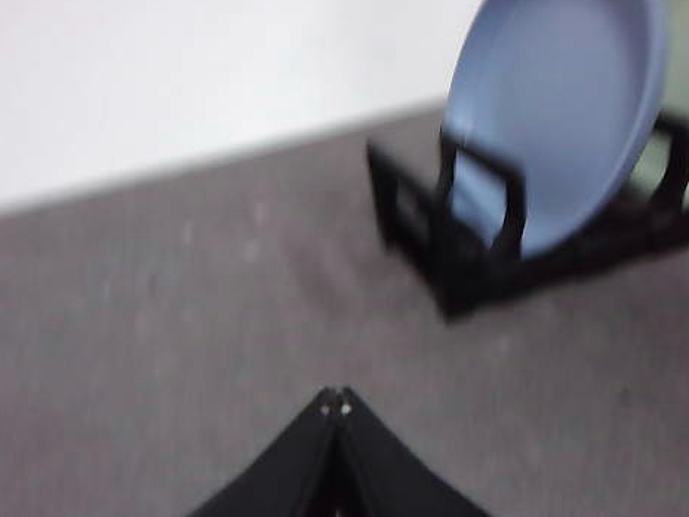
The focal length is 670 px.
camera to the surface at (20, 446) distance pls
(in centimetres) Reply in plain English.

34.4 centimeters, roughly.

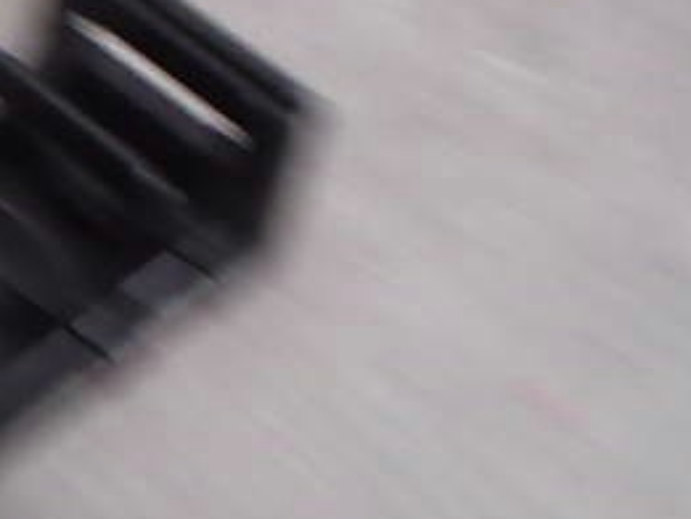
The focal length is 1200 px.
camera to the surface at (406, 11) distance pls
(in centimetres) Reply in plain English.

56.7 centimeters, roughly.

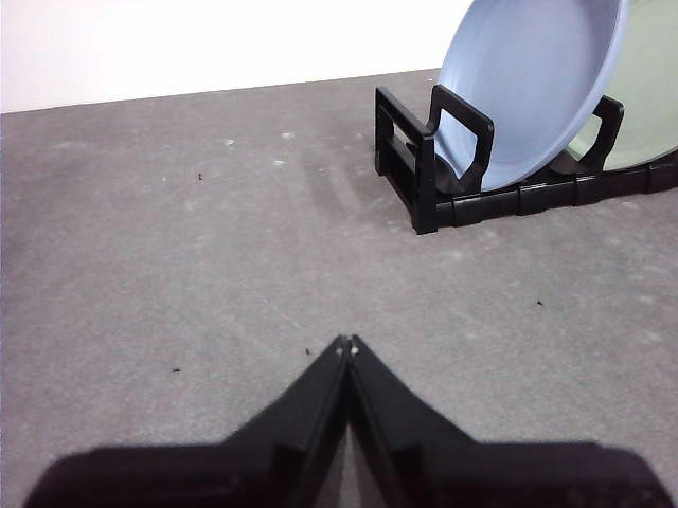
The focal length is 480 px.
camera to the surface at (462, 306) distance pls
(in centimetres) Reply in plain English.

29.7 centimeters, roughly.

